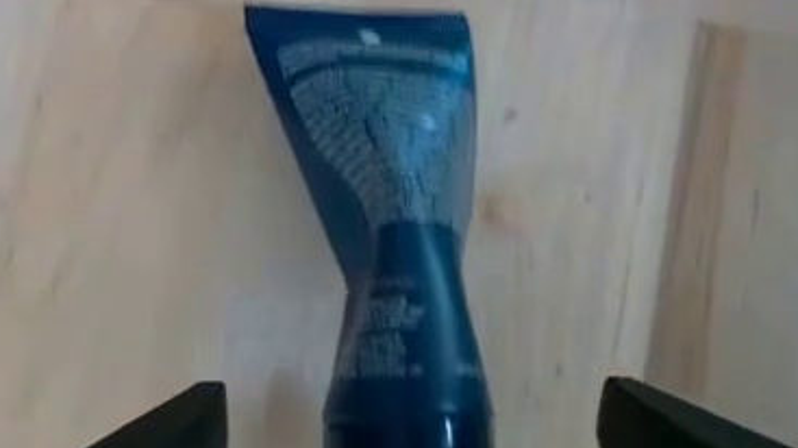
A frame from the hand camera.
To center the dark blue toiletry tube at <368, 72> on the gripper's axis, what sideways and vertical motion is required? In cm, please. left: 0.9 / up: 4.9
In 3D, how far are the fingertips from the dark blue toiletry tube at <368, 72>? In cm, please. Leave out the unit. 5.8
